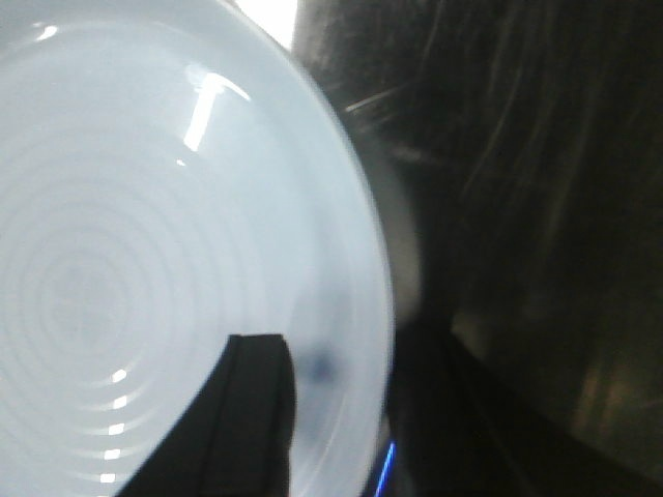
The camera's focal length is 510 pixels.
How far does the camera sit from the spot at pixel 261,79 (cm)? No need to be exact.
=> 13 centimetres
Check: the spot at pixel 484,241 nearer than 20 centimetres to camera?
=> yes
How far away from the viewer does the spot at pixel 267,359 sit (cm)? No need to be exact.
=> 10 centimetres
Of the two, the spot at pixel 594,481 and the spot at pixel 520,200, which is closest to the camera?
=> the spot at pixel 594,481
